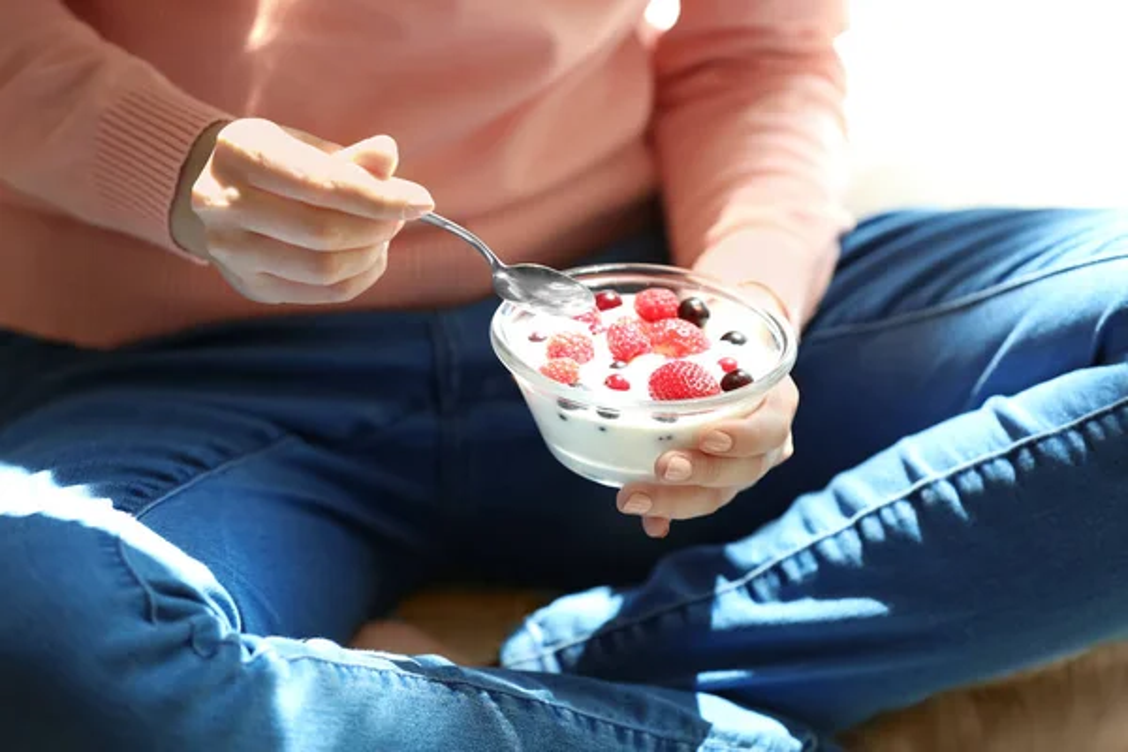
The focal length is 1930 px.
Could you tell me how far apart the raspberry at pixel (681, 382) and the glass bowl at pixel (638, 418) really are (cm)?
Approximately 2 cm.
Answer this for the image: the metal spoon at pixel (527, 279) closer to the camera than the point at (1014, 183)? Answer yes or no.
Yes
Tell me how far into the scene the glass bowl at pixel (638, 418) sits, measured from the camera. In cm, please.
The glass bowl at pixel (638, 418) sits about 73 cm away.
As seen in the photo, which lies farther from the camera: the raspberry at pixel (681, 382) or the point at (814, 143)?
The point at (814, 143) is further away.
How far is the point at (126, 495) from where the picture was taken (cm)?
Approximately 75 cm.
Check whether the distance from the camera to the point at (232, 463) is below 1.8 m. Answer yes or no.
Yes
